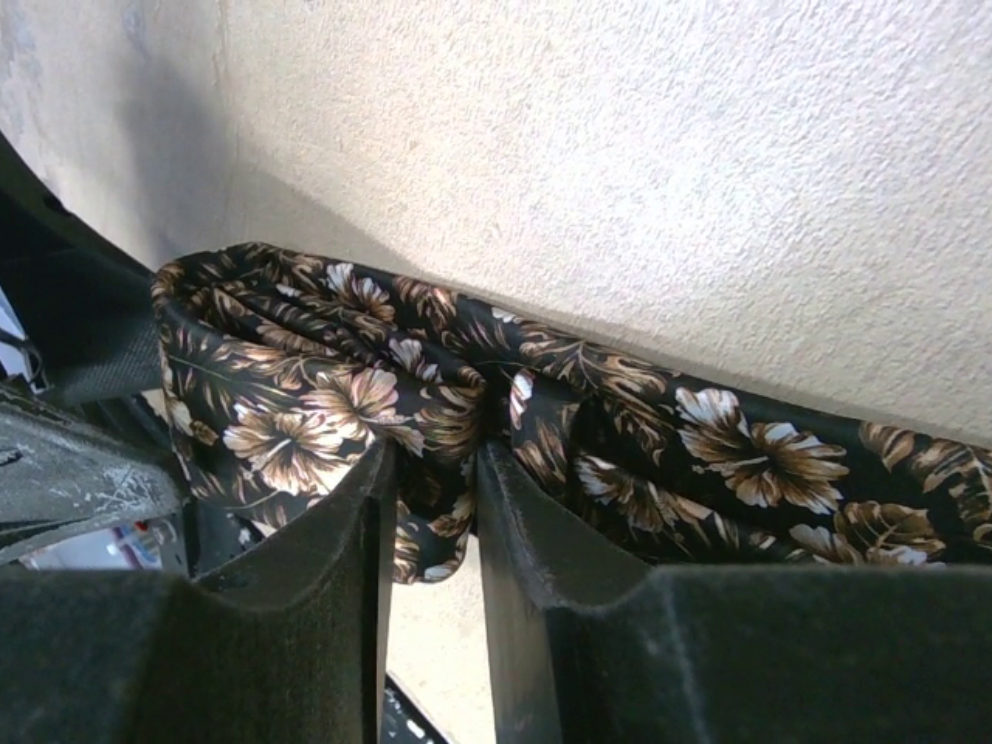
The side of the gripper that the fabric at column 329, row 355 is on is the left.
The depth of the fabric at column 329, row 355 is 147 mm.
